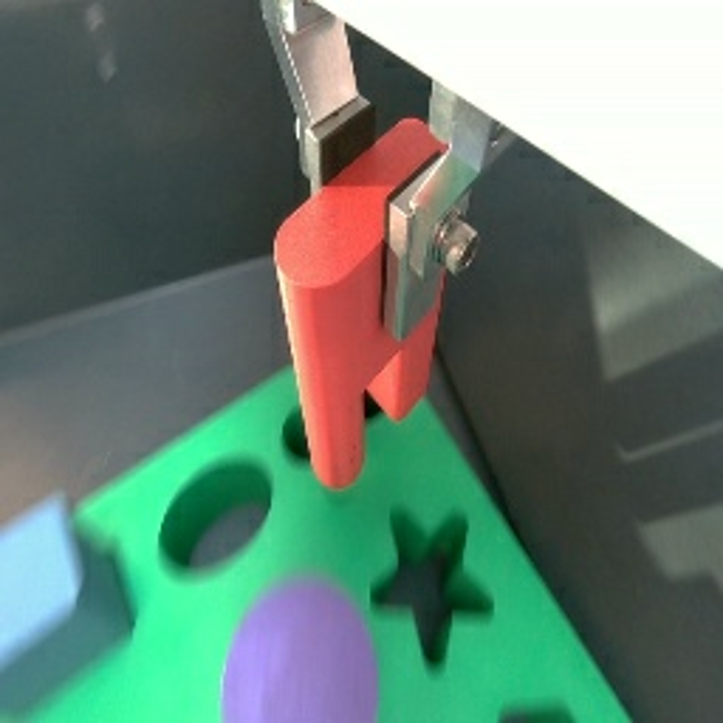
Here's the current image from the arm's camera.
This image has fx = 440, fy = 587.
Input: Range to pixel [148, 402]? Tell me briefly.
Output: The depth is 29.0 centimeters.
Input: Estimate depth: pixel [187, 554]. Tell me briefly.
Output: About 24.1 centimeters.
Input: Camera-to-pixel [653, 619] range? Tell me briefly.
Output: About 21.0 centimeters from the camera.
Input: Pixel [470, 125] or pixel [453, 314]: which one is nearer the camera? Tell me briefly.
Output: Pixel [470, 125] is in front.
